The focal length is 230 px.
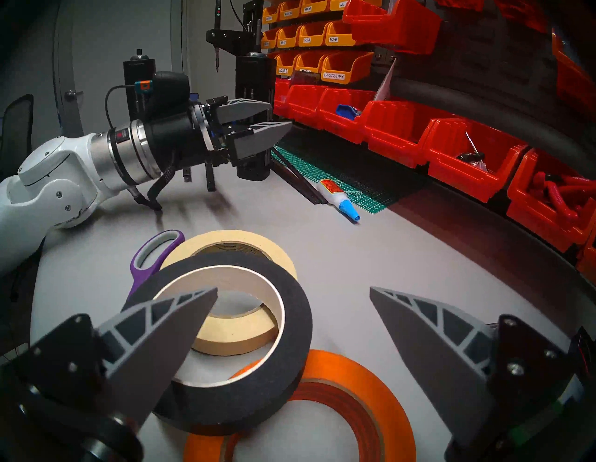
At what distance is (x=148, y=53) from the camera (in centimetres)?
155.1

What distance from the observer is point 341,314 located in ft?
0.662

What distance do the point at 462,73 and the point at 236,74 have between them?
38.5 centimetres

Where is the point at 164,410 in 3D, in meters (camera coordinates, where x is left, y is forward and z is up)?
(0.055, 0.080, -0.077)

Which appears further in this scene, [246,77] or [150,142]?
[246,77]

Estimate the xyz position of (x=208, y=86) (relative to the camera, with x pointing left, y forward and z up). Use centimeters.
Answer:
(70.4, 172.9, 117.8)

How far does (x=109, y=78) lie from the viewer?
4.823 ft

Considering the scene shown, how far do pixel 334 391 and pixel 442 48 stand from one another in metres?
0.535

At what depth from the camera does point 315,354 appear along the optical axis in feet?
0.436

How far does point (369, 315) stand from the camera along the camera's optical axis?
0.202m

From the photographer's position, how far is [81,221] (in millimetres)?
247

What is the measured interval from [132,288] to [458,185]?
378 mm

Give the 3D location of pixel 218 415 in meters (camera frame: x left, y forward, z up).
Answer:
(0.031, 0.082, -0.077)

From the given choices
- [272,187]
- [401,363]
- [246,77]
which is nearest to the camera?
[401,363]

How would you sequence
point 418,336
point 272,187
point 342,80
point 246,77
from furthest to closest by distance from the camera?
point 342,80 > point 272,187 > point 246,77 > point 418,336

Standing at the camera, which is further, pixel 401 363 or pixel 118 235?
pixel 118 235

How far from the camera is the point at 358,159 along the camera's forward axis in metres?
0.559

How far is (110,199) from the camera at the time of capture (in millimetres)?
317

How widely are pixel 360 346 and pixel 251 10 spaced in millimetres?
799

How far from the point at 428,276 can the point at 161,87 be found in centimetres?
36.0

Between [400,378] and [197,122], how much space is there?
0.314m

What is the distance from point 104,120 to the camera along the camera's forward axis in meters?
1.620

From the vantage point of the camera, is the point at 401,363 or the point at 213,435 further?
the point at 401,363
